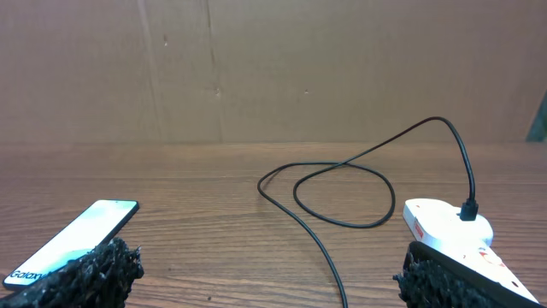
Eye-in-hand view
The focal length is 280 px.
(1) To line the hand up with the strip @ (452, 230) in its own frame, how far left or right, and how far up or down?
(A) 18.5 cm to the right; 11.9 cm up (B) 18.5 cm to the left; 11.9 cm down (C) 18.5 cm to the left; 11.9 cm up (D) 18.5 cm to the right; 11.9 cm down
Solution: (D) 18.5 cm to the right; 11.9 cm down
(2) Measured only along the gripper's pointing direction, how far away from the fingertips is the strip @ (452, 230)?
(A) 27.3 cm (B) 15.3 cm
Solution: (B) 15.3 cm
